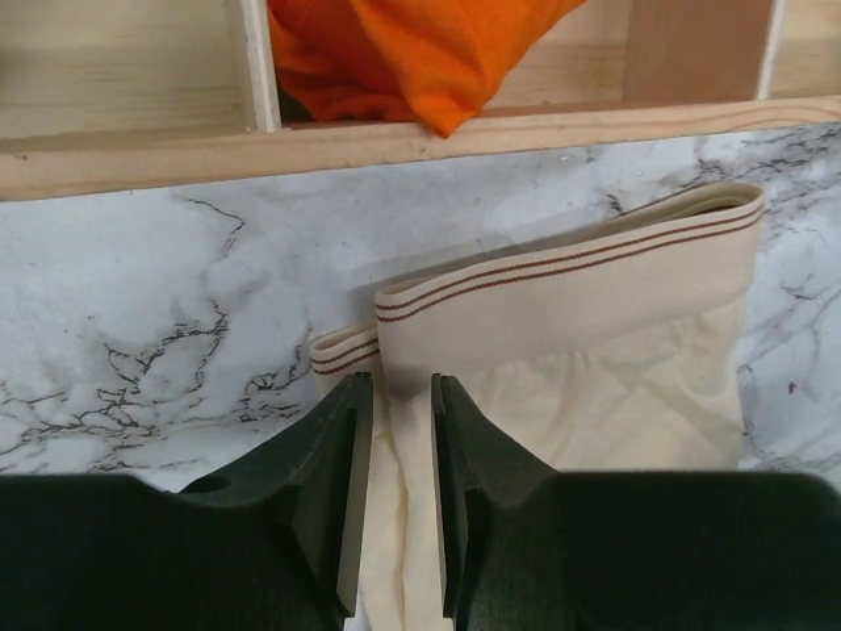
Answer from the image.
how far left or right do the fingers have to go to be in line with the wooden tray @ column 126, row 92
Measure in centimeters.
Left 5.8 centimeters
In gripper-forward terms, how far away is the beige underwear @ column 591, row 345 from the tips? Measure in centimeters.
About 2.7 centimeters
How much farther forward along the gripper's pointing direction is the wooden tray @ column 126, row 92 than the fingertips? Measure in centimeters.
About 2.8 centimeters
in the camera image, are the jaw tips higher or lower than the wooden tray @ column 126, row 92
Lower
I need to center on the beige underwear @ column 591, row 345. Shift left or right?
Right
